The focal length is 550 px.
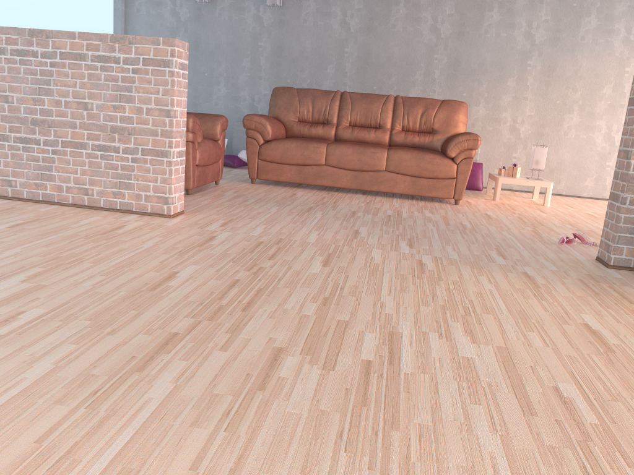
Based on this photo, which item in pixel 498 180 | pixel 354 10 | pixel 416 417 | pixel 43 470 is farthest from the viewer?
pixel 354 10

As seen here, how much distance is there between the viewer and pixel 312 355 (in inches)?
64.2

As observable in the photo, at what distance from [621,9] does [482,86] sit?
1639 millimetres

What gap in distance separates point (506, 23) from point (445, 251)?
421 cm

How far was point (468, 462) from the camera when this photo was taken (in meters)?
1.18

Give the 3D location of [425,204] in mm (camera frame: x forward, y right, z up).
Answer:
(4882, 961, 295)

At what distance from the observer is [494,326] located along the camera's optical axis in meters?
2.00

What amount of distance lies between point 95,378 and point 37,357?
214mm

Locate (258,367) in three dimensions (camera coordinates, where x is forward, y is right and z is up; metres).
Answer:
(1.53, -0.16, -0.36)

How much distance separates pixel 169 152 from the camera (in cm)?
330

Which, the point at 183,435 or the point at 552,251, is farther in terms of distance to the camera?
the point at 552,251

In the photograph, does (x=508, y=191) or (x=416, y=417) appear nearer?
(x=416, y=417)

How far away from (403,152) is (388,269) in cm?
255

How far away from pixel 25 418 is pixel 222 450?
0.45 m

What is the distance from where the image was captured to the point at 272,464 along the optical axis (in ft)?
3.65

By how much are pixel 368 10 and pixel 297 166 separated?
8.10ft

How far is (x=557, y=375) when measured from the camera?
164 centimetres

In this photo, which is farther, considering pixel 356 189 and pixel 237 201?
pixel 356 189

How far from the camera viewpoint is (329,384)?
1.46 metres

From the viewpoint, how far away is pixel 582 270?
2950mm

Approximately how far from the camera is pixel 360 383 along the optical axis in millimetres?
1482

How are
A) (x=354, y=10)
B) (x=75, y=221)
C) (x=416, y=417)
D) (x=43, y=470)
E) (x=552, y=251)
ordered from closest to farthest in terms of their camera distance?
(x=43, y=470), (x=416, y=417), (x=75, y=221), (x=552, y=251), (x=354, y=10)

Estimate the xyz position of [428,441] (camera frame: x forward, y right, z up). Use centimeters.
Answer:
(124, 25, -46)
